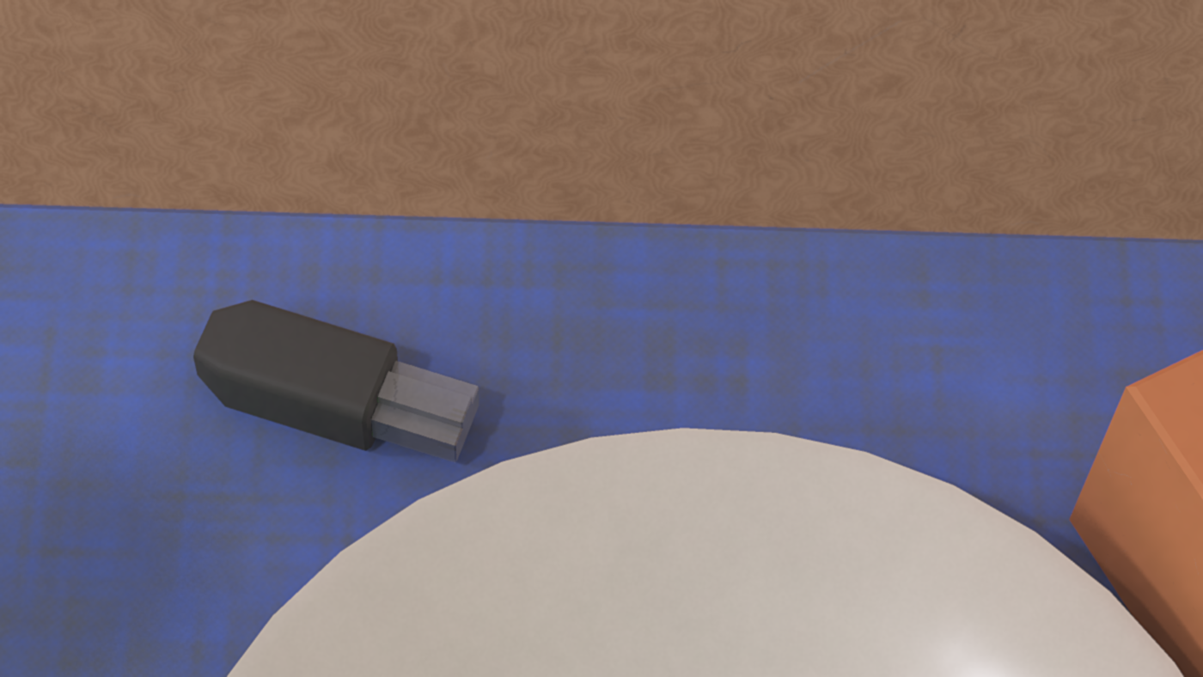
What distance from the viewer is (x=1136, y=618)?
45.6 cm

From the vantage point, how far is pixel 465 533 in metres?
0.440

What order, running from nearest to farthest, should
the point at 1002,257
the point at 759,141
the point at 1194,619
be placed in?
the point at 1194,619, the point at 1002,257, the point at 759,141

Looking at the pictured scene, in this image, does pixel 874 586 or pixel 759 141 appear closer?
pixel 874 586

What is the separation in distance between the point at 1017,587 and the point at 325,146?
0.671 metres

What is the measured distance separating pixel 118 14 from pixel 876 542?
24.25 inches

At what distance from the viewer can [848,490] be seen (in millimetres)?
445

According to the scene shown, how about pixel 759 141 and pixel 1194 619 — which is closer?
pixel 1194 619

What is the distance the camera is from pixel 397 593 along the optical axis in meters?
0.437

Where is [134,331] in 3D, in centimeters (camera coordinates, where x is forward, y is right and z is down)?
(47.8, -8.0, -0.1)

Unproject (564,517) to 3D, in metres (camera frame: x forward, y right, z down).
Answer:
(0.444, -0.006, 0.029)

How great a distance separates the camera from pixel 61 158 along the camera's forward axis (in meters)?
1.089

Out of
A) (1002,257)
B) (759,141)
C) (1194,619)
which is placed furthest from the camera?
(759,141)

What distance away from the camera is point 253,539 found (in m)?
0.461

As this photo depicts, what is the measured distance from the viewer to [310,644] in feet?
1.413

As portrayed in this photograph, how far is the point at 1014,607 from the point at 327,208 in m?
0.709

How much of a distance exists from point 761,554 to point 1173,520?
65 mm

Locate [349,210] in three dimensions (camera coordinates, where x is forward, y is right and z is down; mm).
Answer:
(1121, -101, -51)

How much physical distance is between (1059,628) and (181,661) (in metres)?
0.141

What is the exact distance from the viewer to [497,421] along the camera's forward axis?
1.549 feet

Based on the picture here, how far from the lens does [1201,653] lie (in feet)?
1.437

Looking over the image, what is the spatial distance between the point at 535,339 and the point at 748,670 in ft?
0.235
